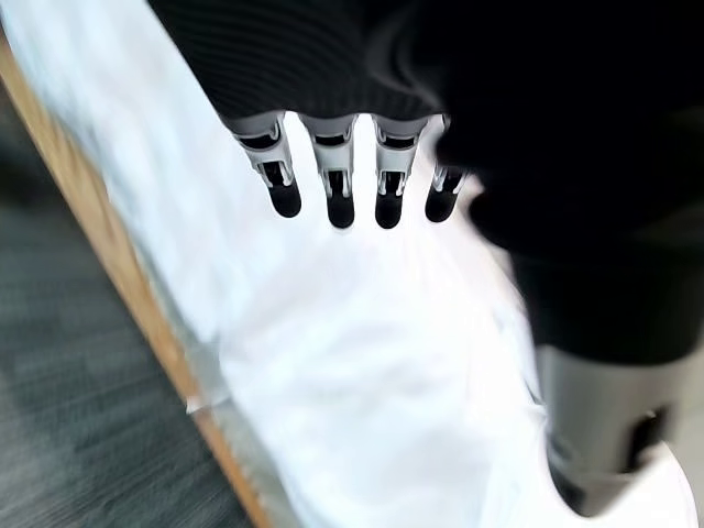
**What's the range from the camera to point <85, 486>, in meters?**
0.519 meters

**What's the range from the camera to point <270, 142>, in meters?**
0.122 meters

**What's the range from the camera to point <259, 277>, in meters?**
0.359 meters

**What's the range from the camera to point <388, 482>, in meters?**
0.324 meters

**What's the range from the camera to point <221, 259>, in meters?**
0.364 meters

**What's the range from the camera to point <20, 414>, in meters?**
0.506 meters

